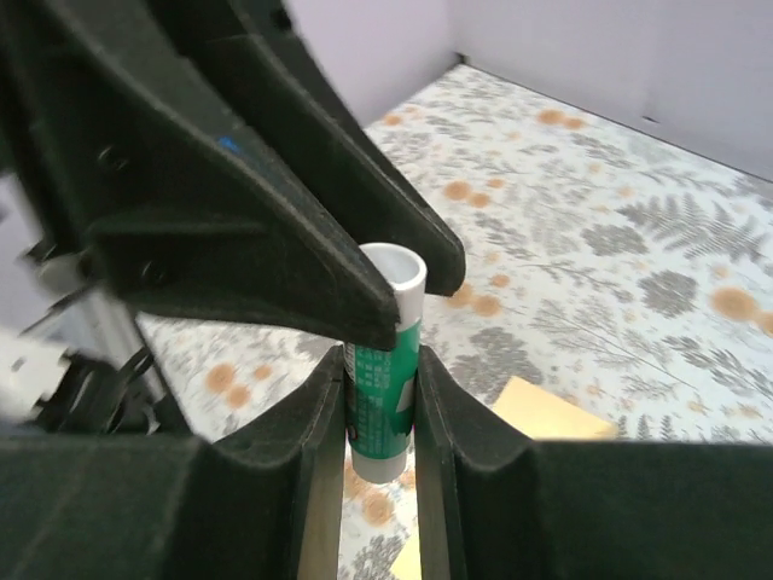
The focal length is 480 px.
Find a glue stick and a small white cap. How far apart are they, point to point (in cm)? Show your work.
Glue stick: at (379, 375), depth ≈ 11.5 cm
Small white cap: at (379, 471), depth ≈ 13.4 cm
Gap across the image ≈ 3.1 cm
Depth gap = 13.4 − 11.5 = 1.9 cm
Total distance = √(gap across the image² + depth gap²) = √(3.1² + 1.9²) = 3.6 cm
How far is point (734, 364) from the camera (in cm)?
44.8
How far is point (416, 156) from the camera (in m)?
0.742
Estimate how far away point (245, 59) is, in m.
0.111
